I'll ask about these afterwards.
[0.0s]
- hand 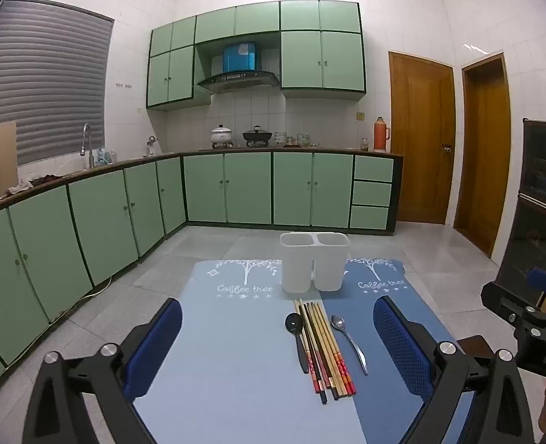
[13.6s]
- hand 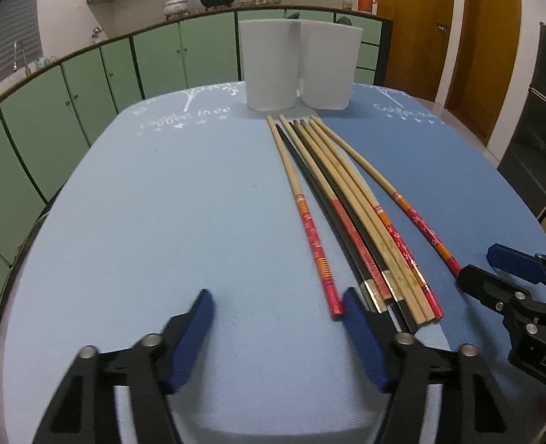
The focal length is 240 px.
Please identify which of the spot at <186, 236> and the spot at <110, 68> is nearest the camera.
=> the spot at <186, 236>
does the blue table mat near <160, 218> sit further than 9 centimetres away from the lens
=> yes
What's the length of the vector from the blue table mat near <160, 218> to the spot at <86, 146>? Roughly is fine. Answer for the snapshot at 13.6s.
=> 158 centimetres
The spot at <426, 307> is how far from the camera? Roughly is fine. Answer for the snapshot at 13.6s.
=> 11 centimetres
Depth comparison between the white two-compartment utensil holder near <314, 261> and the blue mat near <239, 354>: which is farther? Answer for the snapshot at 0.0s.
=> the white two-compartment utensil holder
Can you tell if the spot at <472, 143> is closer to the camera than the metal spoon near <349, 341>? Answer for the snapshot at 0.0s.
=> no
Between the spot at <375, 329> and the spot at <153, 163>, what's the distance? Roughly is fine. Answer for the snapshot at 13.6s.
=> 23 centimetres
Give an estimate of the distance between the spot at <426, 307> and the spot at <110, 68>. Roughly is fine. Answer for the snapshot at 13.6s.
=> 210 centimetres
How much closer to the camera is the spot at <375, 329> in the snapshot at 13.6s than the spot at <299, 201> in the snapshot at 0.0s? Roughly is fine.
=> 210 centimetres
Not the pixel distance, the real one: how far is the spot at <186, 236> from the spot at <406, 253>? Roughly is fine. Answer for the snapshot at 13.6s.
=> 14 centimetres
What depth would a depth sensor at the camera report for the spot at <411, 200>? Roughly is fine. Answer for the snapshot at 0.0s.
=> 249 centimetres
